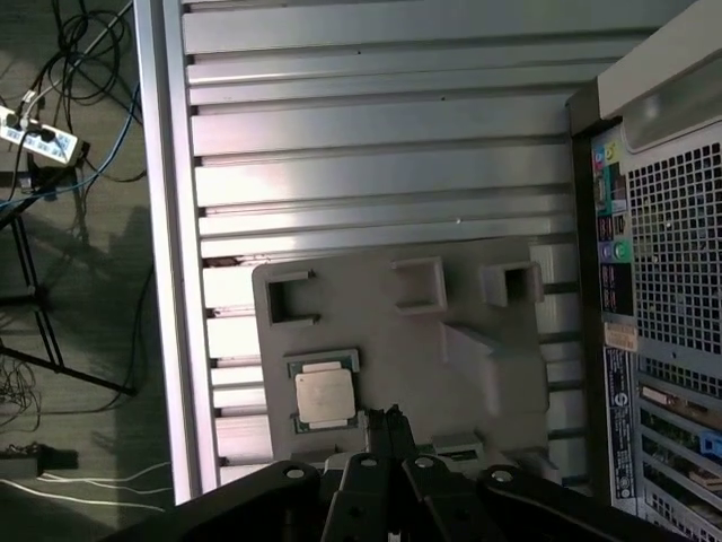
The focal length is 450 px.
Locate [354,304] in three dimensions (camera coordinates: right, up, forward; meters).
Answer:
(-0.003, -0.019, 0.347)

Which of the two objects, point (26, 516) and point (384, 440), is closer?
point (384, 440)

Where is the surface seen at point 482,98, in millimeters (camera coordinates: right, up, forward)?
(98, 143, 351)

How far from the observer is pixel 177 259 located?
354mm

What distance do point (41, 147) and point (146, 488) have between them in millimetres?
936

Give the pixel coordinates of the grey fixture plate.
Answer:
(451, 374)

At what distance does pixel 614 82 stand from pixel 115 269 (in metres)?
1.211

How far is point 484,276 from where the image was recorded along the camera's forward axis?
0.345 meters

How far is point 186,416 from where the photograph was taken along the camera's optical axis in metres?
0.352

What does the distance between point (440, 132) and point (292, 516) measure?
0.311 metres

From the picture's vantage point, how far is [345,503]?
9.3 centimetres

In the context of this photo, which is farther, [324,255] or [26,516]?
[26,516]

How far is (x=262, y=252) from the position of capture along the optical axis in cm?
35.2

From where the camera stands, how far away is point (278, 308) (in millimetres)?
326

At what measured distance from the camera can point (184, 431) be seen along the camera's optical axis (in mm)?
350

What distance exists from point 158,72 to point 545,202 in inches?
12.60

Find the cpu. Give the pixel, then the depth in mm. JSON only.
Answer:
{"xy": [324, 395], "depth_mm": 333}

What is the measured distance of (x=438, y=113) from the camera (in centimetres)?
35.1
